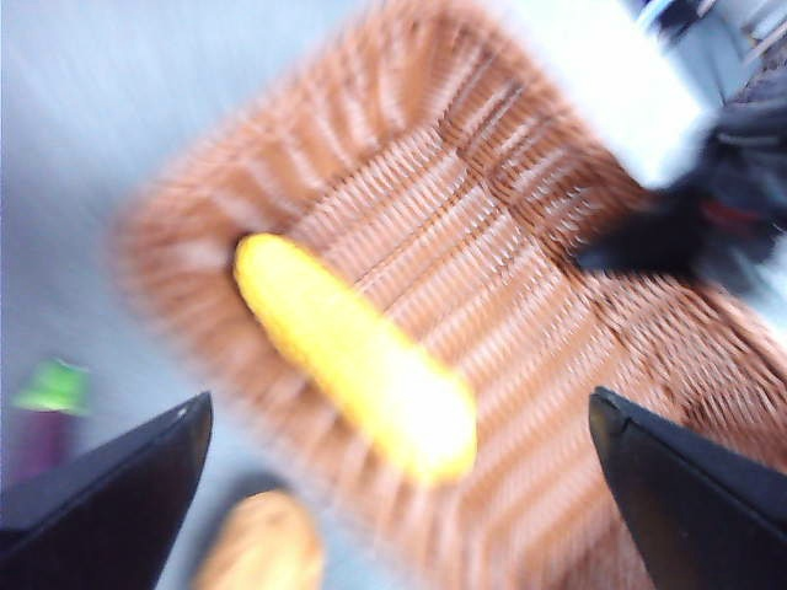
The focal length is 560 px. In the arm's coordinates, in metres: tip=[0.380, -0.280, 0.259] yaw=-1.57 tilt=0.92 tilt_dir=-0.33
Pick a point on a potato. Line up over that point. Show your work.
Potato: at (264, 541)
Going straight down, the gripper lands at: (256, 510)
Error right in the image ≈ 0.005 m
Error up in the image ≈ -0.015 m
Image right, in the arm's axes = (cos(yaw), sin(yaw)) = (cos(-1.57), sin(-1.57)) = (0.001, -1.000)
Image up, in the arm's axes = (-sin(yaw), cos(yaw)) = (1.000, 0.001)
Move = error right * image right + error up * image up = 0.005 * (0.001, -1.000) + (-0.015) * (1.000, 0.001) = (-0.015, -0.005) m
New position = tip + move = (0.380, -0.280) + (-0.015, -0.005) = (0.365, -0.285) m
Distance to move = sqrt((-0.015)^2 + (-0.005)^2) = 0.016 m
Lined up before moving (within 0.02 m)? 0.016 < 0.02, so yes
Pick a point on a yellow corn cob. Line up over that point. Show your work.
Yellow corn cob: at (358, 357)
Going straight down, the gripper lands at: (256, 510)
Error right in the image ≈ 0.032 m
Error up in the image ≈ 0.066 m
Image right, in the arm's axes = (cos(yaw), sin(yaw)) = (cos(-1.57), sin(-1.57)) = (0.001, -1.000)
Image up, in the arm's axes = (-sin(yaw), cos(yaw)) = (1.000, 0.001)
Move = error right * image right + error up * image up = 0.032 * (0.001, -1.000) + 0.066 * (1.000, 0.001) = (0.066, -0.032) m
New position = tip + move = (0.380, -0.280) + (0.066, -0.032) = (0.446, -0.312) m
Distance to move = sqrt(0.066^2 + (-0.032)^2) = 0.073 m
Lined up before moving (within 0.02 m)? 0.073 >= 0.02, so no
